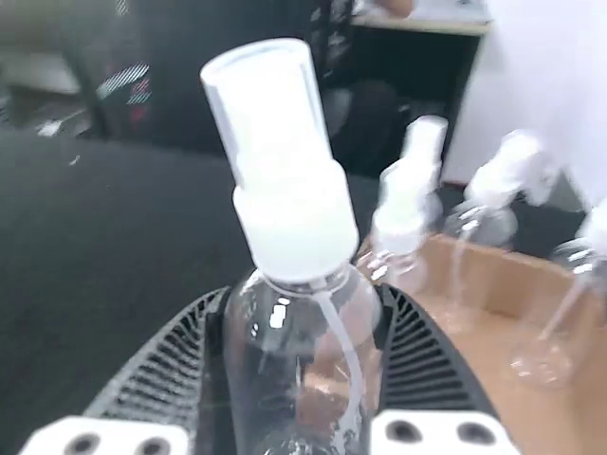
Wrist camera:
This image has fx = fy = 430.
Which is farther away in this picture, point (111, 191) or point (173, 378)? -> point (111, 191)
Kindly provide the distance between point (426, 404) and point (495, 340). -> around 22.8 cm
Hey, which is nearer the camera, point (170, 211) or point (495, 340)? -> point (495, 340)
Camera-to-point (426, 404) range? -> around 8.6 cm
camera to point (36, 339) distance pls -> around 27.7 cm
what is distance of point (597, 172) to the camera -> around 100.5 cm
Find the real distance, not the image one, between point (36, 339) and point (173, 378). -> around 24.0 cm
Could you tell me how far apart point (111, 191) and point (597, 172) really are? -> around 106.3 cm
